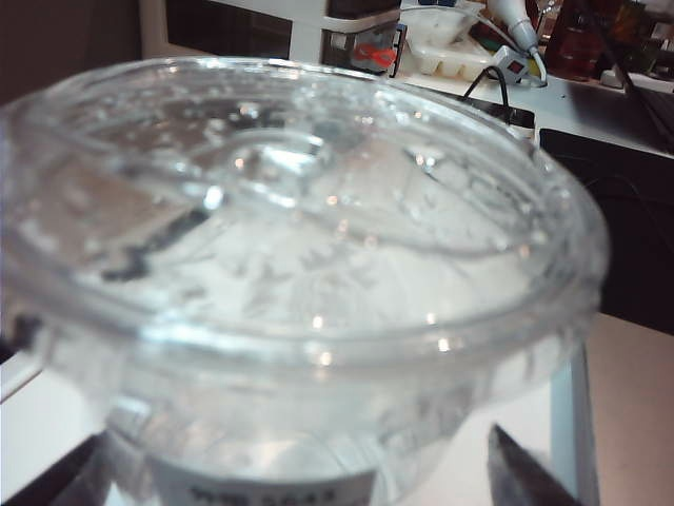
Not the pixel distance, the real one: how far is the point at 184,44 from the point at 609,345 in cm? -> 33.0 cm
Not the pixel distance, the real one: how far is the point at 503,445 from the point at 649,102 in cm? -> 73.1 cm
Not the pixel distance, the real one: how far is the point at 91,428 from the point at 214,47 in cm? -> 27.2 cm
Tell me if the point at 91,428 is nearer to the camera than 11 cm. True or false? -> false
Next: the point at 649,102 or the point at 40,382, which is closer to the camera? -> the point at 40,382
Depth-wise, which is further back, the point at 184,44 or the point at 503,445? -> the point at 184,44
